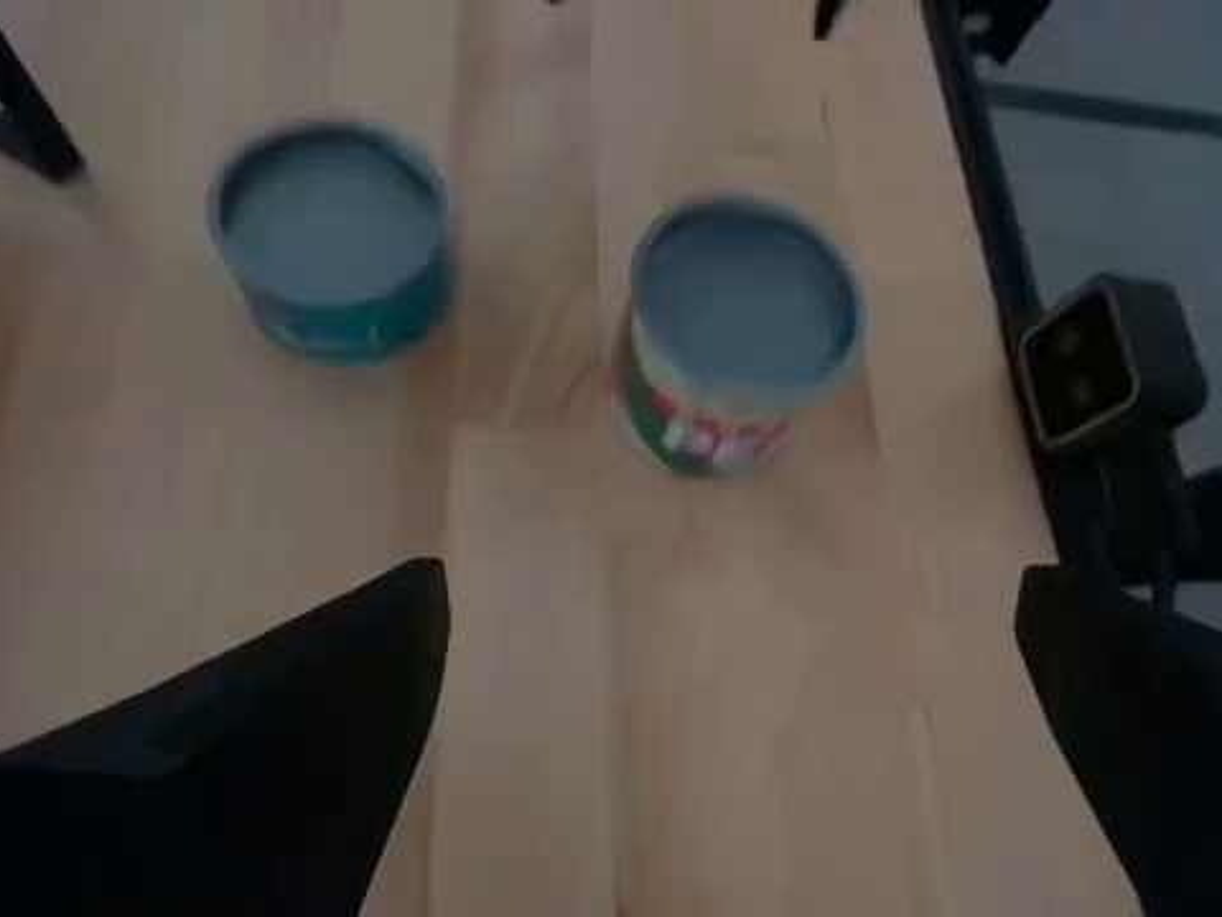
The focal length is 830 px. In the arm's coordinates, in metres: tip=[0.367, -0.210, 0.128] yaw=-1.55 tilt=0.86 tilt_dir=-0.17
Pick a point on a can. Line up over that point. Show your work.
Can: at (742, 329)
Spot straight below the gripper: (615, 756)
Offset right in the picture ≈ 0.022 m
Offset up in the picture ≈ 0.100 m
Picture right, in the arm's axes = (cos(yaw), sin(yaw)) = (cos(-1.55), sin(-1.55)) = (0.021, -1.000)
Picture up, in the arm's axes = (-sin(yaw), cos(yaw)) = (1.000, 0.021)
Move = offset right * picture right + offset up * picture up = 0.022 * (0.021, -1.000) + 0.100 * (1.000, 0.021) = (0.100, -0.020) m
Goal = tip + move = (0.367, -0.210) + (0.100, -0.020) = (0.467, -0.230) m
Distance to move = sqrt(0.100^2 + (-0.020)^2) = 0.102 m
Lined up to begin with (within 0.02 m)? 0.102 >= 0.02, so no
